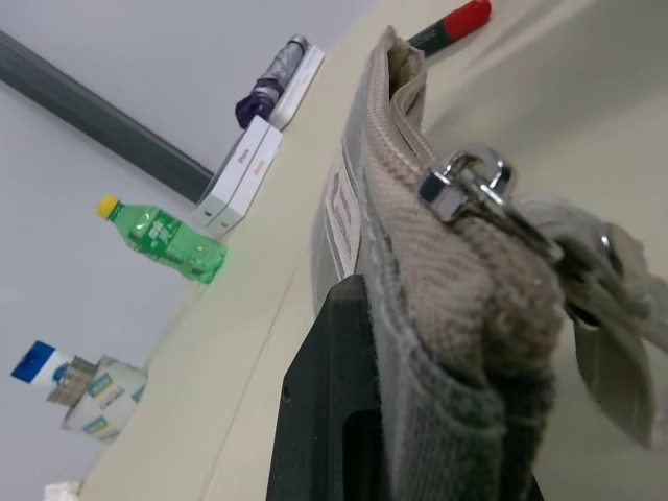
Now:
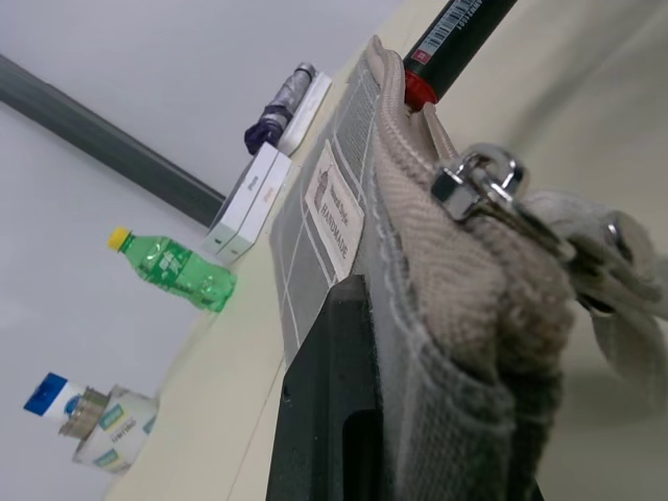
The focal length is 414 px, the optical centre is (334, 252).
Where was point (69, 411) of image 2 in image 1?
[57, 379]
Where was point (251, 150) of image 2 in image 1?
[241, 124]
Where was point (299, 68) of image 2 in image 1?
[291, 40]
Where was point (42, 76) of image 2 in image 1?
[26, 44]
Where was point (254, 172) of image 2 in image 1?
[244, 145]
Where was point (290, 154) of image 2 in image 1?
[282, 129]
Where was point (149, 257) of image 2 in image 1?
[139, 226]
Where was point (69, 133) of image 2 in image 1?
[56, 104]
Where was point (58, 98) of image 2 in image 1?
[44, 68]
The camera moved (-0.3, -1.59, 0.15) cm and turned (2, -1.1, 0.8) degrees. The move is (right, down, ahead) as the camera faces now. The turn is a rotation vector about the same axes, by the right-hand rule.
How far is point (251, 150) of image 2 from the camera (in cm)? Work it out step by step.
In image 1: (241, 124)
Lens distortion: small
Corrected for the turn = (241, 124) rotated by (-2, 1.1, -0.8) degrees = (249, 141)
Disparity in y = 141 - 150 = -9 px, too small to triangulate
Depth: about 64.1 cm
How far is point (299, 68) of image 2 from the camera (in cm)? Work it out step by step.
In image 1: (291, 40)
Lens distortion: small
Corrected for the turn = (291, 40) rotated by (-2, 1.1, -0.8) degrees = (297, 59)
Disparity in y = 59 - 68 = -9 px, too small to triangulate
Depth: about 72.9 cm
